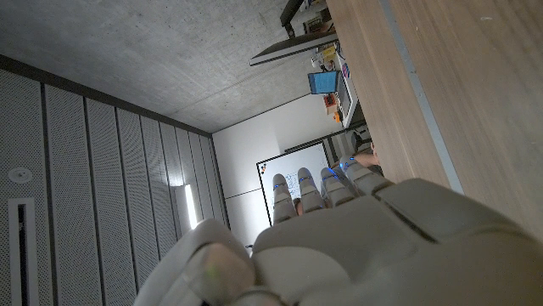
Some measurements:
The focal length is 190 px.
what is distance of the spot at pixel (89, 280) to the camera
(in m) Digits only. 1.073
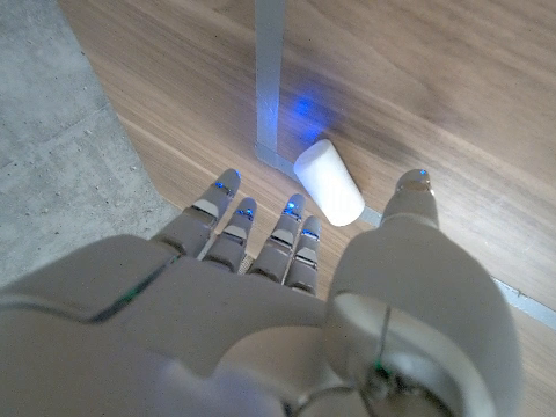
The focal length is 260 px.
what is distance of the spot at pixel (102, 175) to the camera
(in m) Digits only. 0.396
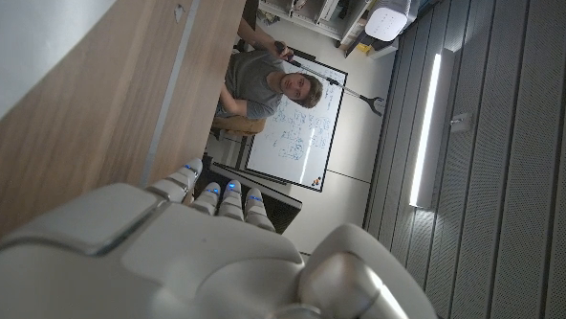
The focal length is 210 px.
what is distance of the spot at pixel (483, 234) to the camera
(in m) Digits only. 1.301
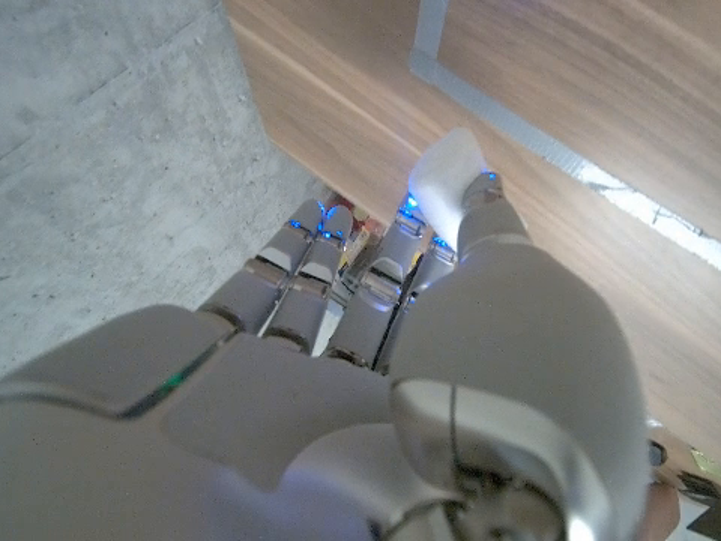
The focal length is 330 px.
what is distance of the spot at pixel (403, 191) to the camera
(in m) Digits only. 0.405
